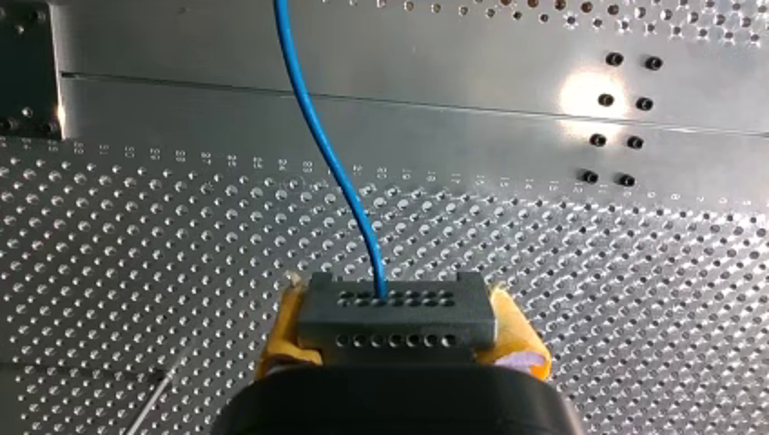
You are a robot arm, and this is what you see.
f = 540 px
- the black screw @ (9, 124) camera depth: 42 centimetres
